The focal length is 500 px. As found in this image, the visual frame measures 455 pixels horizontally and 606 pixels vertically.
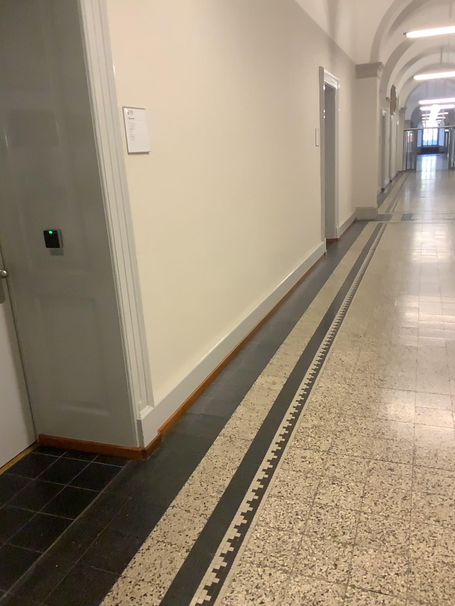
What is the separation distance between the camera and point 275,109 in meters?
4.82

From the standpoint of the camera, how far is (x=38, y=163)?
7.71 feet

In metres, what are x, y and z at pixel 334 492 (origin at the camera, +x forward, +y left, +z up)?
(2.25, -0.48, -0.88)

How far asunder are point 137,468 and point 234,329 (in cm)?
171

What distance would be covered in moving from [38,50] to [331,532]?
7.80 feet

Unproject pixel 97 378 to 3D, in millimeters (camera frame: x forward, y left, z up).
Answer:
(2590, 665, -424)

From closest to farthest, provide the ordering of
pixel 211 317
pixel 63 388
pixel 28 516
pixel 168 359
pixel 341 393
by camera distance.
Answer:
pixel 28 516
pixel 63 388
pixel 168 359
pixel 341 393
pixel 211 317

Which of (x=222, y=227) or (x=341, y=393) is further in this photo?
(x=222, y=227)

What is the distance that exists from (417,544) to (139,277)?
5.63 ft

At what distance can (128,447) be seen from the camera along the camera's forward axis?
2645mm

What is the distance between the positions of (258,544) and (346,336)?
2.36 metres

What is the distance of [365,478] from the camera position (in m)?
2.34

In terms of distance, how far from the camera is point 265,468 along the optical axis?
245cm

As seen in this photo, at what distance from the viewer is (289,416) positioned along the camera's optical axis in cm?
291

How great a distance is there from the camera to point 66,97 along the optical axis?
7.19 ft

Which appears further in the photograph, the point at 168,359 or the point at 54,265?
the point at 168,359

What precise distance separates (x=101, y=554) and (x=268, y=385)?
162 cm

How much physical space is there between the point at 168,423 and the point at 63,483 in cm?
67

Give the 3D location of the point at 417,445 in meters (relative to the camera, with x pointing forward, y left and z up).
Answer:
(2.56, -0.97, -0.76)

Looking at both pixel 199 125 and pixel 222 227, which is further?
pixel 222 227

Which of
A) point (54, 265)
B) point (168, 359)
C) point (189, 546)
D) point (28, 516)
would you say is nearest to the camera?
point (189, 546)

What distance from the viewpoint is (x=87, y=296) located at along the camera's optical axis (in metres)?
2.46

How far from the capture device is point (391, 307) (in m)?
4.68
